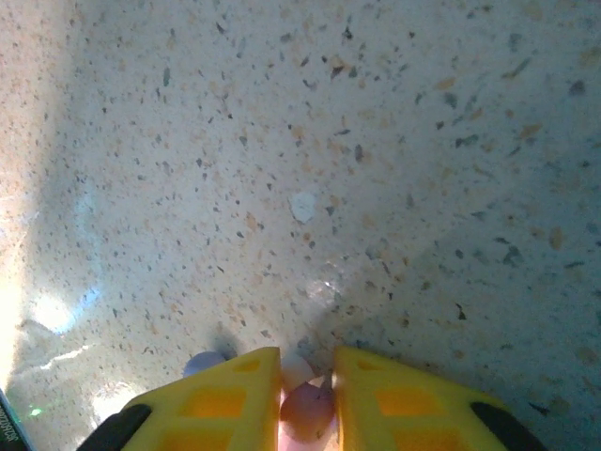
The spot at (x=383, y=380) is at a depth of 7.1 centimetres.
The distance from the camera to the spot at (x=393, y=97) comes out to 7.4 centimetres.
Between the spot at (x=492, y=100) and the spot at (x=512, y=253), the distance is 2.8 centimetres.
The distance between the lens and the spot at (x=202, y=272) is 12.1 centimetres.
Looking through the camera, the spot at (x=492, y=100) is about 6.4 centimetres away.
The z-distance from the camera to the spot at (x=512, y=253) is 6.6 centimetres.
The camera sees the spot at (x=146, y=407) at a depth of 6.3 centimetres.
